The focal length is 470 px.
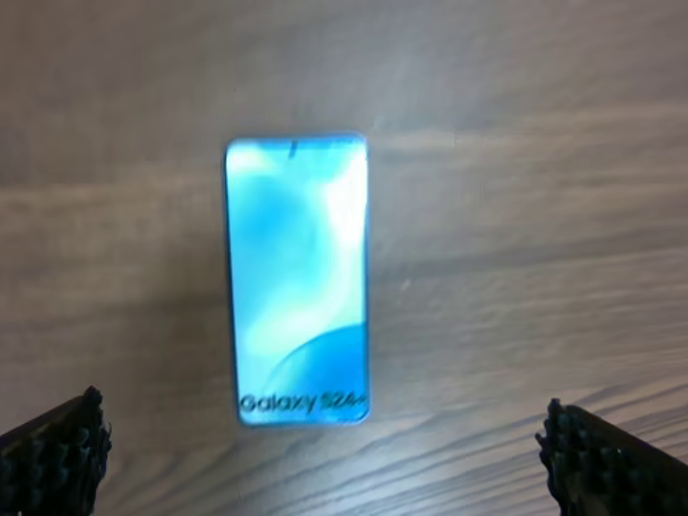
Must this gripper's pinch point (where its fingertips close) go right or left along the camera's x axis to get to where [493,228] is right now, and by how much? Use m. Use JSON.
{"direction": "right", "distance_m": 0.089}

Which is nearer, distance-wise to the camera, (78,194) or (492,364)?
(78,194)

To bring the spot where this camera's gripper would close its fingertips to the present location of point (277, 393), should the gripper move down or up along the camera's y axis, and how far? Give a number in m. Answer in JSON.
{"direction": "down", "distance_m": 0.042}

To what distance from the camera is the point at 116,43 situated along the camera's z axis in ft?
0.799

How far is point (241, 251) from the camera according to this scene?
0.821 ft

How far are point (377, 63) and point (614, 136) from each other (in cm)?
14.0

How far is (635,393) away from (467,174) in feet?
0.554

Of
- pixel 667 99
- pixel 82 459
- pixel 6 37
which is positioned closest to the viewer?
pixel 82 459

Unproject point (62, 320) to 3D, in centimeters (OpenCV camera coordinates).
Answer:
(-15.9, 3.5, 25.6)

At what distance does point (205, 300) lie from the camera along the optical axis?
0.260 meters

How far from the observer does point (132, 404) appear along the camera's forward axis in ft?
0.864

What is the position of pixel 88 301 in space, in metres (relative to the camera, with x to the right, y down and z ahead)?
(-0.144, 0.024, 0.255)

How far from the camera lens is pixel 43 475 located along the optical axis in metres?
0.075

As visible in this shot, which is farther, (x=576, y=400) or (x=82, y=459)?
(x=576, y=400)

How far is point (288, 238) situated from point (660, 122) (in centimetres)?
22.1

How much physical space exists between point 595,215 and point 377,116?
13.8cm

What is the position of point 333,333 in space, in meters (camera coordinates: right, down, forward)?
(-0.006, 0.041, 0.257)

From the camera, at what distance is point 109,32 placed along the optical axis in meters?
0.243

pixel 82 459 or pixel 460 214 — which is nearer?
pixel 82 459

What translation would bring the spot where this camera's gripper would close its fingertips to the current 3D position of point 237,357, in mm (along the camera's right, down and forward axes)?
(-55, 21, 161)

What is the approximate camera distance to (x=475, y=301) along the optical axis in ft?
0.890

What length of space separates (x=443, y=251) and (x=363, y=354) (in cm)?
7.4

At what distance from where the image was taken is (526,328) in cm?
27.5

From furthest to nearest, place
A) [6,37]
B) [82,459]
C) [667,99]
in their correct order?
1. [667,99]
2. [6,37]
3. [82,459]

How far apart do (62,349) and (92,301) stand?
0.033 meters

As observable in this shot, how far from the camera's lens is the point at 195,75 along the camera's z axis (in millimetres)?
248

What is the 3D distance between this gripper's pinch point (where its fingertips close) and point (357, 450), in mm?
198
